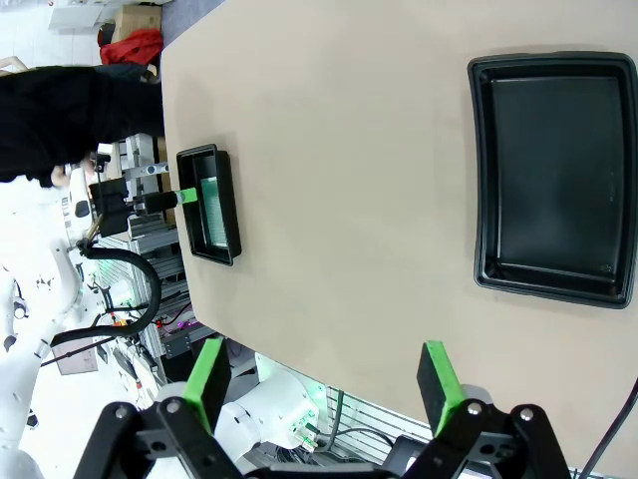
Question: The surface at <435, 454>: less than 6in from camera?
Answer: Yes.

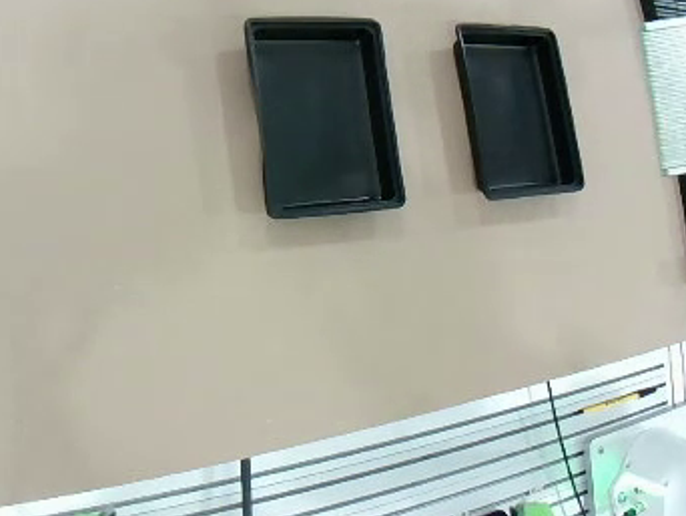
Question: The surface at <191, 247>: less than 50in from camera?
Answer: Yes.

